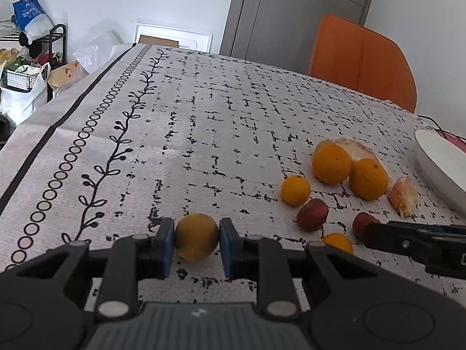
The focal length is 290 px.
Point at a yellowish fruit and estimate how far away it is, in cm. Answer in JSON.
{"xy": [195, 230], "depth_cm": 13.7}
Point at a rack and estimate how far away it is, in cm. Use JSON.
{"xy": [56, 35], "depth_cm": 151.6}
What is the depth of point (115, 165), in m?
0.222
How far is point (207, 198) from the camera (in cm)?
21.1
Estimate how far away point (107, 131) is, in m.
0.256
